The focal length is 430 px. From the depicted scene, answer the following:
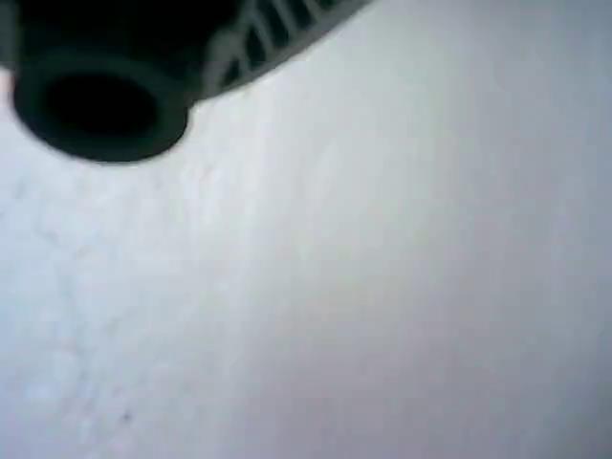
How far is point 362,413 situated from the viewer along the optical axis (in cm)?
25.9

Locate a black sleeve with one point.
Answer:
(97, 109)
